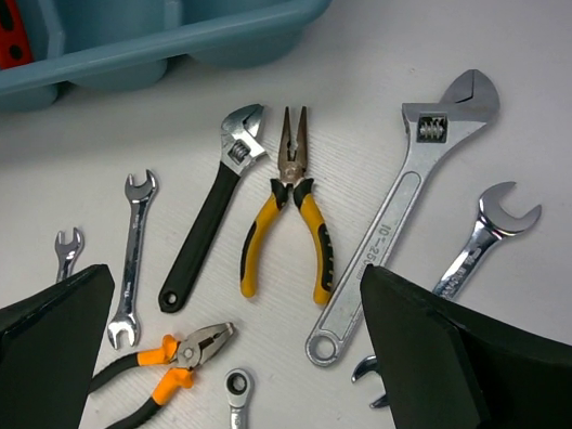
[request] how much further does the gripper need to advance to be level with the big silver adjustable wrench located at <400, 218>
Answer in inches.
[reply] 4.8 inches
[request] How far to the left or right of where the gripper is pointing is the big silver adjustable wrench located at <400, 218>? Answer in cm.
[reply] 12.2 centimeters to the right
